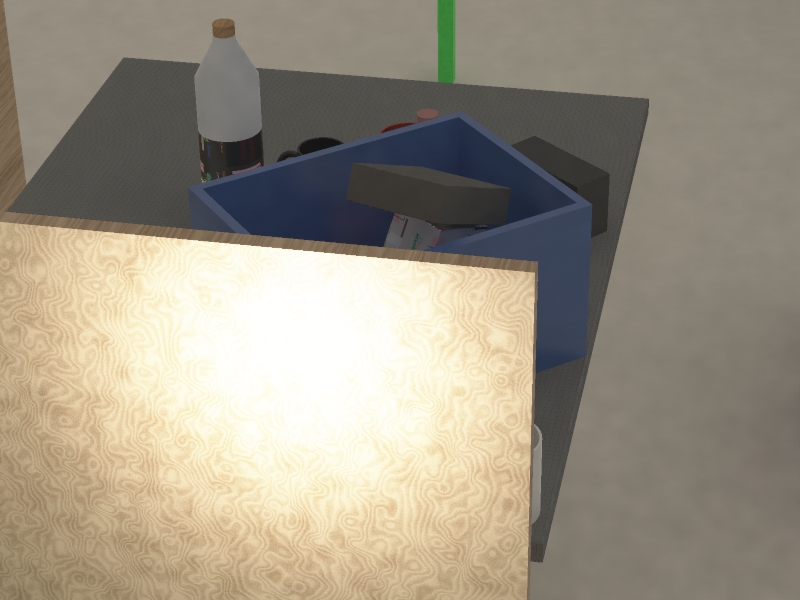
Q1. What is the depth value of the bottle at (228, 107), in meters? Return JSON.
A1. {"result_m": 2.75}

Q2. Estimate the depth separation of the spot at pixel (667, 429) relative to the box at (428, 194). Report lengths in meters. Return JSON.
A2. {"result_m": 1.19}

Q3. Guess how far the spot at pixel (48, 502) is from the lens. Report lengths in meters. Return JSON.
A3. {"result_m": 2.13}

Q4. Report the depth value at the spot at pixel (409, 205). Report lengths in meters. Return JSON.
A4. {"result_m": 2.43}

